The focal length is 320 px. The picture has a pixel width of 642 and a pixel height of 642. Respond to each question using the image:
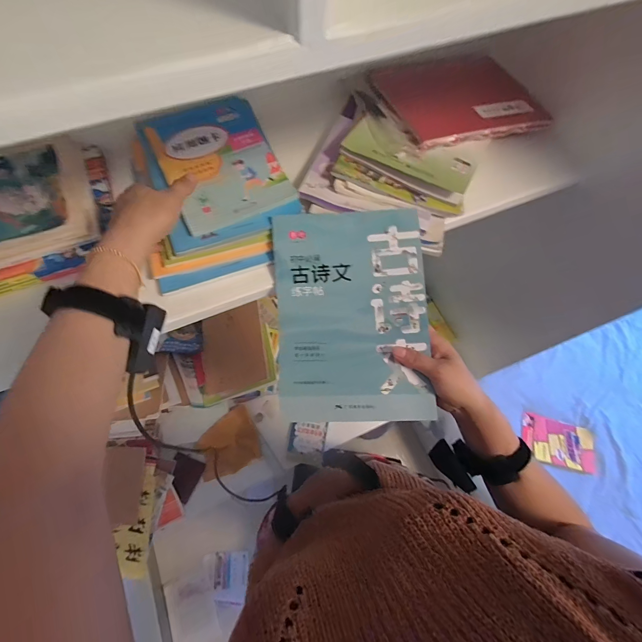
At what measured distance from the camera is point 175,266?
0.394 metres

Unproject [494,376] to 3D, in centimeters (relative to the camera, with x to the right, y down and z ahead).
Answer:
(68.6, 22.1, 126.6)

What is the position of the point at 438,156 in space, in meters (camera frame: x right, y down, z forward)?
(0.167, -0.235, 0.455)

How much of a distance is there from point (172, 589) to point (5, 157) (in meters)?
1.664

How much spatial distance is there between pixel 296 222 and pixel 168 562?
166.6 cm

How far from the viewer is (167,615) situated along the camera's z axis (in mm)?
1313

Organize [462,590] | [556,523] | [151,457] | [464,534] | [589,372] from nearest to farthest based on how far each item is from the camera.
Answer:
[462,590], [464,534], [556,523], [151,457], [589,372]

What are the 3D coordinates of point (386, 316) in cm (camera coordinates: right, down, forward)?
(8.1, -0.5, 39.5)

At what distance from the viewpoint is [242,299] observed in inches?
16.26

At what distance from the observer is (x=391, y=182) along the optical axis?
17.57 inches

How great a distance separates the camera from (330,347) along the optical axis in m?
0.394

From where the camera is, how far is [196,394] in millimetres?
899

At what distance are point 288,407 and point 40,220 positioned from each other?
379mm

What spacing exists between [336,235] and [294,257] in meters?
0.061

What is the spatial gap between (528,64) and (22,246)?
0.783 m

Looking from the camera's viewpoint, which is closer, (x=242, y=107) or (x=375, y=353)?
(x=375, y=353)

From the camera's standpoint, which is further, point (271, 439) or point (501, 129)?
point (271, 439)

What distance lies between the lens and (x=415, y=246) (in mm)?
395

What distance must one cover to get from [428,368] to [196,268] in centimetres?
30.4

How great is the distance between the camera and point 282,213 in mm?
410

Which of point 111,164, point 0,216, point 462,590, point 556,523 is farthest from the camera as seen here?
point 111,164

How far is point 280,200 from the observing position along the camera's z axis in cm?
41.4

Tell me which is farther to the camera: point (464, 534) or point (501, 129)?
point (501, 129)
